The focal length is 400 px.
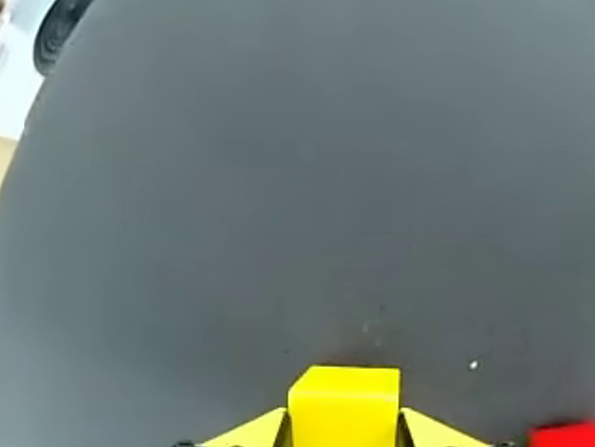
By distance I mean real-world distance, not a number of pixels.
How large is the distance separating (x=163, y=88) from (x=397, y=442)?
17.0 cm

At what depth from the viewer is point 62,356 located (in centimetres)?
17.5

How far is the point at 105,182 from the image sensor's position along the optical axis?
0.17m

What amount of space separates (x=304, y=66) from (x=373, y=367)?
0.393 feet

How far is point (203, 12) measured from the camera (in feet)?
0.55

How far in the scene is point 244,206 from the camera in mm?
152

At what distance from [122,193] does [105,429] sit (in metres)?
0.12

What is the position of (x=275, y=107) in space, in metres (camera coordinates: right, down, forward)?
(-0.009, -0.046, 0.153)

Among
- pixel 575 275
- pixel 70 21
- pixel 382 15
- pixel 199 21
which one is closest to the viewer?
pixel 575 275

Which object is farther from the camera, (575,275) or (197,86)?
(197,86)

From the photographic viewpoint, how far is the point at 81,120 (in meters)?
0.18

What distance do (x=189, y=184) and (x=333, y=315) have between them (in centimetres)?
7.9

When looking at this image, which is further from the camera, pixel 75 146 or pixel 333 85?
pixel 75 146

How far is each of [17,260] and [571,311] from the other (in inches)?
10.87

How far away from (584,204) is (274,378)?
0.14 metres

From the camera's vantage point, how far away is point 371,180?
0.14m

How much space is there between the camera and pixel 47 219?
18.3 centimetres

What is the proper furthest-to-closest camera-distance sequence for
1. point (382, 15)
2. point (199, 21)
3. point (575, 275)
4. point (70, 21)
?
1. point (70, 21)
2. point (199, 21)
3. point (382, 15)
4. point (575, 275)

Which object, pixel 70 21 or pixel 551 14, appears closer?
pixel 551 14

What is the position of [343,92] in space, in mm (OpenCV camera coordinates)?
(17, -51, 146)

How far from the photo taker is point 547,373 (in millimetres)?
116

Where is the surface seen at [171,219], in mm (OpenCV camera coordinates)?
(-53, -2, 161)

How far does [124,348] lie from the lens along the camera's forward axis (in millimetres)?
163
